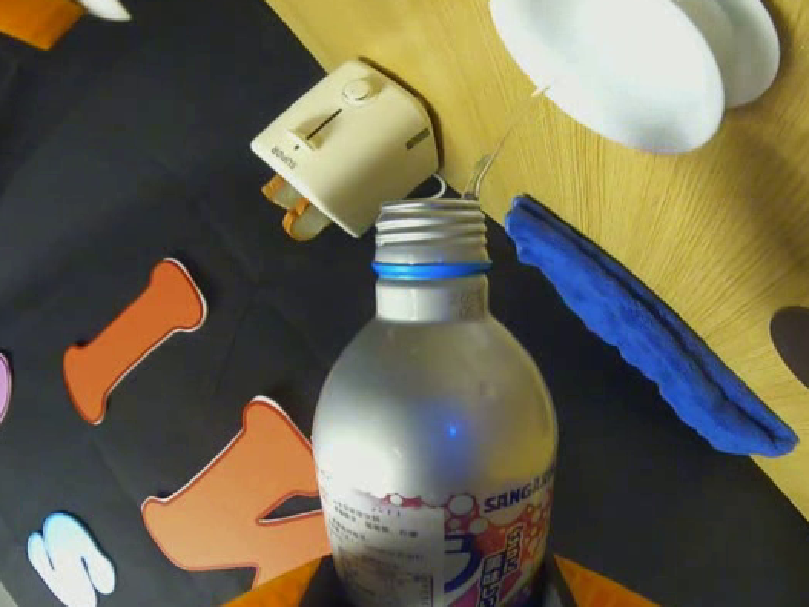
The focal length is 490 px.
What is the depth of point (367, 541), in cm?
9.9
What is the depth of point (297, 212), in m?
0.501
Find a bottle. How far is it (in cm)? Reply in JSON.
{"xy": [435, 409], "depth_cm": 9.3}
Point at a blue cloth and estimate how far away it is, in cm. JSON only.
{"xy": [597, 286], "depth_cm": 40.8}
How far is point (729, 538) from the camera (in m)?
0.462
